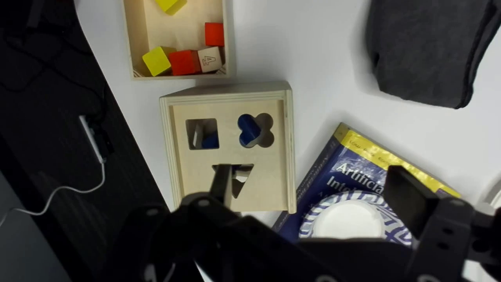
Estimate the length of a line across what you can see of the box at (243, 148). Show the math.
Real size ≈ 13.9 cm
Opposite edges: (167, 152), (293, 147)
Size in pixels = √((293 - 167)² + (152 - 147)²) = 126 px
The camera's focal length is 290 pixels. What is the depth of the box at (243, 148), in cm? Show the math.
Depth = focal length × real size / size in pixels = 290 × 13.9 / 126 = 32.0 cm
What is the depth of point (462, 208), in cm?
11.2
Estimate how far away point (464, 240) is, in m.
0.087
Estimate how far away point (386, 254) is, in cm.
8.9
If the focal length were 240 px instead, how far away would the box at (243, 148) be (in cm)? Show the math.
Depth = focal length × real size / size in pixels = 240 × 13.9 / 126 = 26.5 cm
